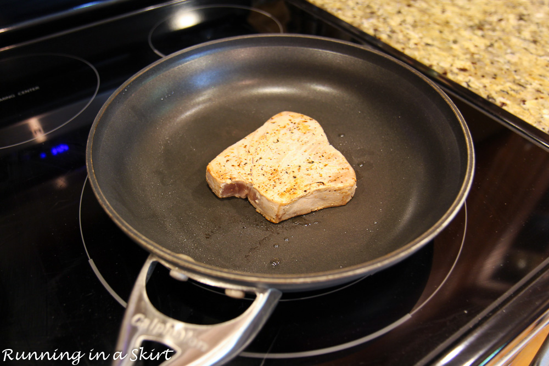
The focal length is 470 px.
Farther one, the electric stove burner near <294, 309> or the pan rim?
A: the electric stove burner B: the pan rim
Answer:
A
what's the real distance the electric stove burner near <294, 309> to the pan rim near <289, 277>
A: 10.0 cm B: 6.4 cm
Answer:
B
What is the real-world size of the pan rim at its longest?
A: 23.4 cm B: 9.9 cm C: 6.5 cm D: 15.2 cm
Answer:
A
